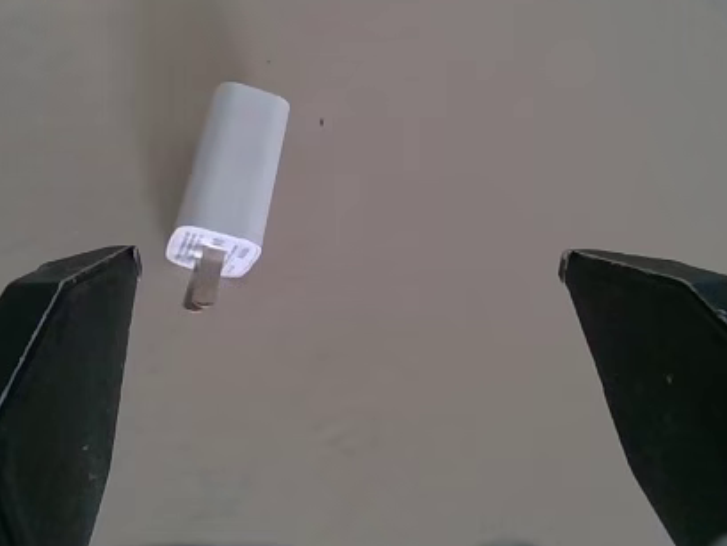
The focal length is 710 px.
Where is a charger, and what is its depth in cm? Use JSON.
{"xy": [233, 180], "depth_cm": 19.5}
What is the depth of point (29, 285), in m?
0.076
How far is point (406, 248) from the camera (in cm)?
24.2
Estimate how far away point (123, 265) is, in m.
0.098
